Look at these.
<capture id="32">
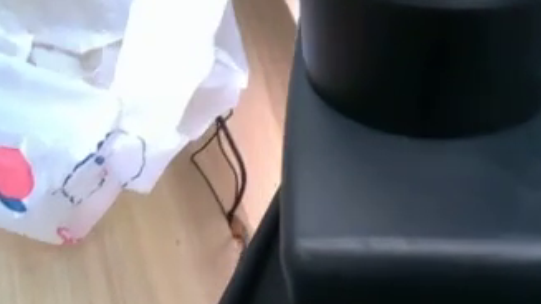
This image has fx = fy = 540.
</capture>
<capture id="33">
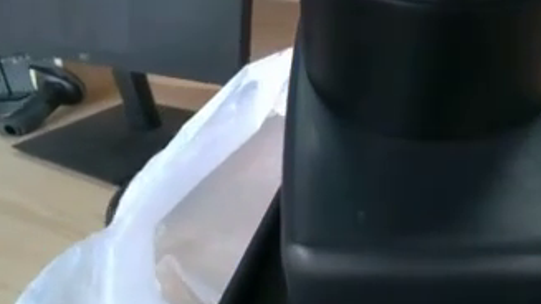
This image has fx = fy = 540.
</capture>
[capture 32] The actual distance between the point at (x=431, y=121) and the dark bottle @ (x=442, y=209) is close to 10 mm.
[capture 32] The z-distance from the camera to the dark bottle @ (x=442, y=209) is 52 mm.
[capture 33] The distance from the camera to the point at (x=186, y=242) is 434 mm.
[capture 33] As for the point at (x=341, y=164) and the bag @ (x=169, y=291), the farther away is the bag @ (x=169, y=291).
